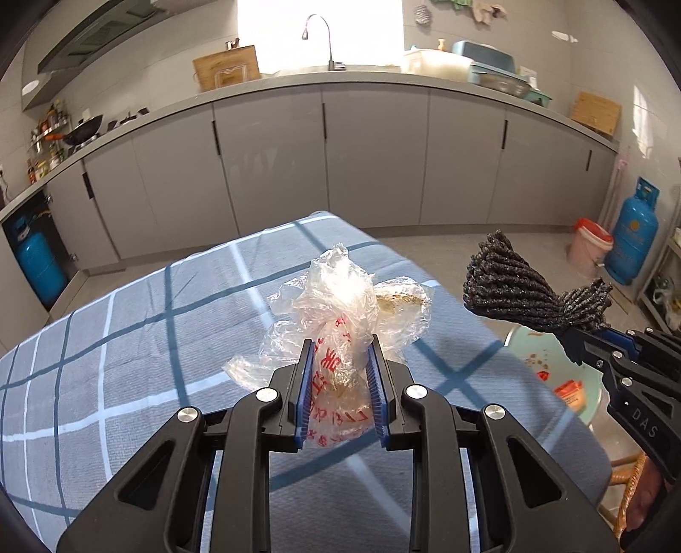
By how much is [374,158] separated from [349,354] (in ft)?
3.374

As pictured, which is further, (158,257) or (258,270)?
(158,257)

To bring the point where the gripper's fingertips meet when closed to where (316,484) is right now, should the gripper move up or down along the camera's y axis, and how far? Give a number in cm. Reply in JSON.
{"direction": "down", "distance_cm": 10.3}

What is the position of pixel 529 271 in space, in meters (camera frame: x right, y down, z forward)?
(0.111, -0.005, 0.122)

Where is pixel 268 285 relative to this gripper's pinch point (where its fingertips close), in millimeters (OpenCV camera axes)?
(-77, -28, 162)

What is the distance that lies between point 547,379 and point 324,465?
488 millimetres

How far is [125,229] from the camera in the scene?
1.026m

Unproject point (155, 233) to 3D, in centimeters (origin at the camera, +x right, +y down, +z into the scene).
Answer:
(-90.4, -23.0, 107.3)

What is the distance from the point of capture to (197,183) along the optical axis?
958 mm

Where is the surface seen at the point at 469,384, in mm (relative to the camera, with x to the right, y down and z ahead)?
(109, 87, 185)

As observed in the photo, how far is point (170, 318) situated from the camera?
0.820 ft

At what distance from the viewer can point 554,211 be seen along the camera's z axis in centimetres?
116.0

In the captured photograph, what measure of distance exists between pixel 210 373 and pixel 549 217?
1787mm

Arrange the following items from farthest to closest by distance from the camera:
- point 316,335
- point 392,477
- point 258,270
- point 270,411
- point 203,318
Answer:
point 258,270 → point 203,318 → point 392,477 → point 316,335 → point 270,411

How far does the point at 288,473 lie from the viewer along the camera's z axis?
143 millimetres

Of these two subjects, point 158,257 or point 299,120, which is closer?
point 299,120

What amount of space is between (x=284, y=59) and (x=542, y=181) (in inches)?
61.67

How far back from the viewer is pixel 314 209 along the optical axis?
110.5 centimetres

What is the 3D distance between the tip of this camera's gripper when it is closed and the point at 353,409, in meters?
0.040

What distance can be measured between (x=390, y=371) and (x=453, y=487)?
5.0 cm

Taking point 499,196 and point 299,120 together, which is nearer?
point 299,120

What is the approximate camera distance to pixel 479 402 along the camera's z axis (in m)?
0.171

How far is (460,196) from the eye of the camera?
3.620ft

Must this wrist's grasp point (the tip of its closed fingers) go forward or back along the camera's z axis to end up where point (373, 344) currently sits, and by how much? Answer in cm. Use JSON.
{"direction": "back", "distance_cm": 3.1}

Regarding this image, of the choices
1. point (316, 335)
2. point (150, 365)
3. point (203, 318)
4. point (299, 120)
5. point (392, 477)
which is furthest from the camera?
point (299, 120)

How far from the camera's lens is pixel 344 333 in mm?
103

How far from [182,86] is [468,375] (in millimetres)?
1800
